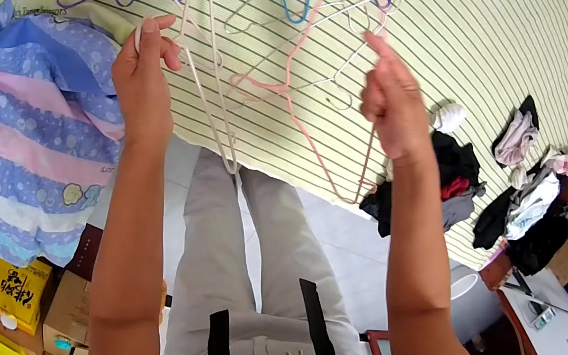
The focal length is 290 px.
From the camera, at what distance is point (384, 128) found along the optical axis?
12.74 inches

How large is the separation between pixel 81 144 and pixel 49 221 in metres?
0.201

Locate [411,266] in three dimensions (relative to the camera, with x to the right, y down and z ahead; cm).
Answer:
(15.3, 10.7, 31.5)

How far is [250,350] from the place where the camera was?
0.374 meters

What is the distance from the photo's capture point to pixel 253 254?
0.668 m

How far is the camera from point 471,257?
3.643 ft

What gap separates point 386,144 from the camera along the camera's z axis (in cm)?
33.4

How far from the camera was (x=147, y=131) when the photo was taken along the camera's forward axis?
0.817 feet

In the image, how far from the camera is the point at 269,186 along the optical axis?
31.05 inches

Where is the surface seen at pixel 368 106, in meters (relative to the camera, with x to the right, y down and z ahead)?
(0.099, -0.084, 0.327)

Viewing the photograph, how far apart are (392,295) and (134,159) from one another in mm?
347

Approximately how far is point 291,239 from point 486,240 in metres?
0.932

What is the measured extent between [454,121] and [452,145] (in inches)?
3.34

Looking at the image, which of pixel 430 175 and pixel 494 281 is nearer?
pixel 430 175

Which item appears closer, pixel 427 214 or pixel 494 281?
pixel 427 214

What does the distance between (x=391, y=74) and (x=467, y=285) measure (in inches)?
87.12

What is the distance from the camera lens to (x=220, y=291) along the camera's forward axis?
0.496m

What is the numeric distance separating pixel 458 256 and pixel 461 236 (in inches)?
5.67

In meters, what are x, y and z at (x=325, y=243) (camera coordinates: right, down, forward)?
(0.206, 0.334, 1.431)

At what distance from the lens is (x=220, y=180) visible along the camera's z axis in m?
0.765
